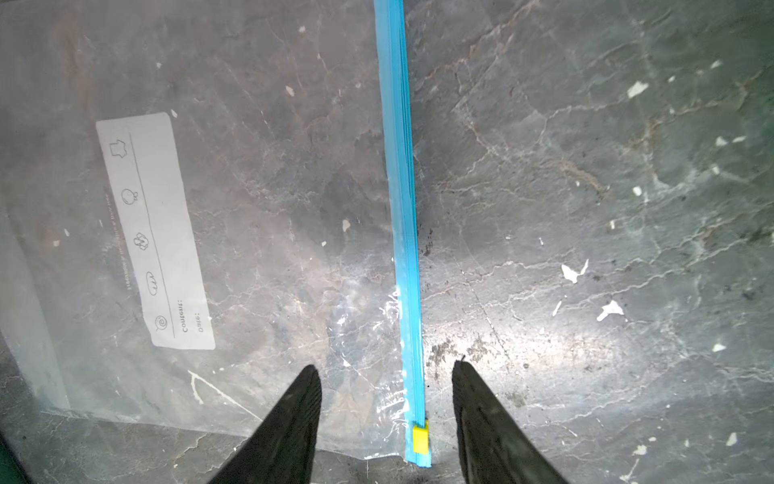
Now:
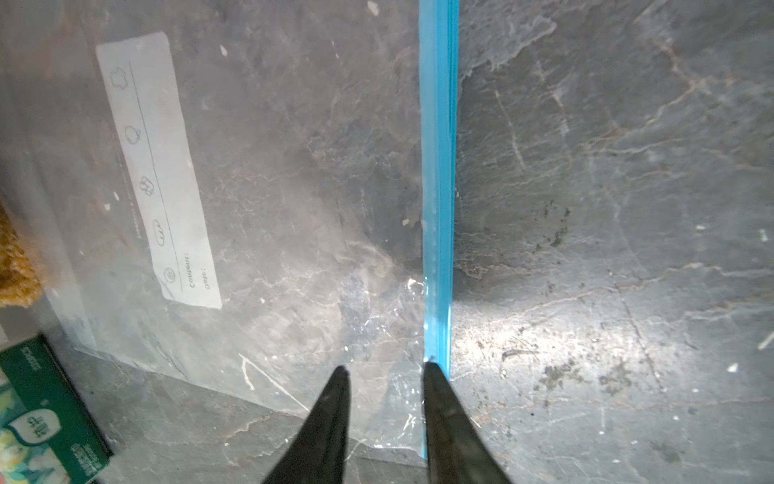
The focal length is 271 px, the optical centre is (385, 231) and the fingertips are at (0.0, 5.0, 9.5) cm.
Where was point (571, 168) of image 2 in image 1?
[429, 201]
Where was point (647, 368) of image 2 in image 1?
[494, 338]
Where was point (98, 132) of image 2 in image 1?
[92, 194]
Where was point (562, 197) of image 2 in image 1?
[426, 221]
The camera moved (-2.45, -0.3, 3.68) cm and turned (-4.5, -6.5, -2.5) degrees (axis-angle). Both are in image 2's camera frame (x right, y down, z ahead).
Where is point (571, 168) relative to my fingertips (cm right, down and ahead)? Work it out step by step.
Same point in image 1: (429, 201)
Lens distortion: small
Without the rotation = (429, 201) rotated by (4.5, 6.5, 2.5) degrees = (464, 181)
Parallax in x = 464 - 571 = -107 px
Pixels from centre = 464 - 385 = 79 px
Depth = (focal length * move right - pixels from centre * move ahead) / parallax = (271 * (-2.45) - 79 * 3.68) / (-107) = (-663.95 - 290.72) / (-107) = -954.67 / (-107) = 8.9 cm
Right of the camera: about 6.1 cm
Down from the camera: about -1.9 cm
From the fingertips = (right, down, depth) - fingertips = (6.1, -1.9, 8.9) - (0.0, 5.0, 9.5) = (6.1, -6.9, -0.6) cm
Between the fingers? no
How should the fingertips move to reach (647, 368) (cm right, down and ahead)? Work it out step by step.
Same point in image 1: (494, 338)
Lens distortion: small
Without the rotation = (494, 338) rotated by (4.5, 6.5, 2.5) degrees = (523, 324)
Parallax in x = 523 - 647 = -124 px
Pixels from centre = 523 - 385 = 138 px
Depth = (focal length * move right - pixels from centre * move ahead) / parallax = (271 * (-2.45) - 138 * 3.68) / (-124) = (-663.95 - 507.84) / (-124) = -1171.79 / (-124) = 9.4 cm
Right of the camera: about 9.1 cm
Down from the camera: about 4.5 cm
From the fingertips = (right, down, depth) - fingertips = (9.1, 4.5, 9.4) - (0.0, 5.0, 9.5) = (9.1, -0.5, -0.1) cm
Between the fingers? no
